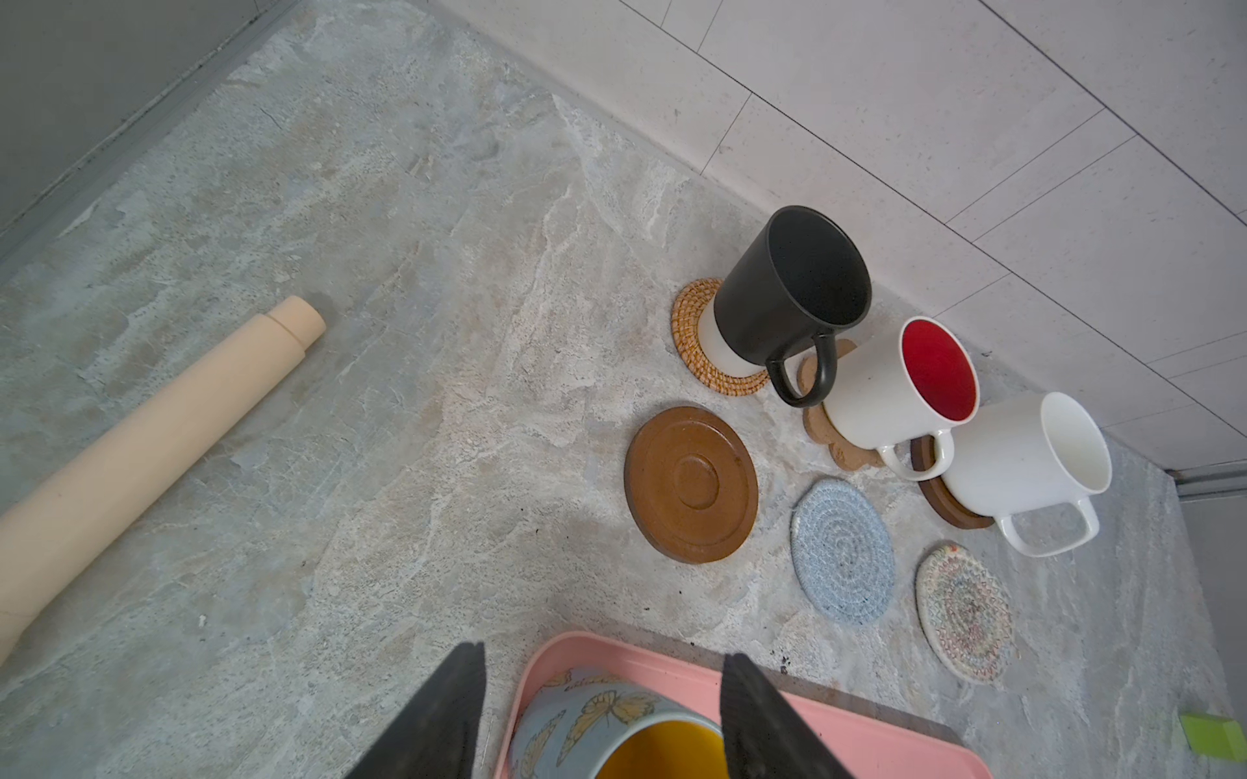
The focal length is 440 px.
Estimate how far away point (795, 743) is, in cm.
6.5
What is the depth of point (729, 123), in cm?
43.1
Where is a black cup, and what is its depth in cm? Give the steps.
Location: (768, 317)
Endpoints: (739, 260), (836, 332)
Size in the image = sqrt((836 - 739)^2 + (332 - 260)^2) = 121 px
True size: about 8.0 cm
Depth = focal length * true size / size in the image = 440 * 8.0 / 121 = 29.1 cm
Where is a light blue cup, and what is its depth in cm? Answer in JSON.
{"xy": [591, 709], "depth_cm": 18.9}
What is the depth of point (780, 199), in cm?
47.8
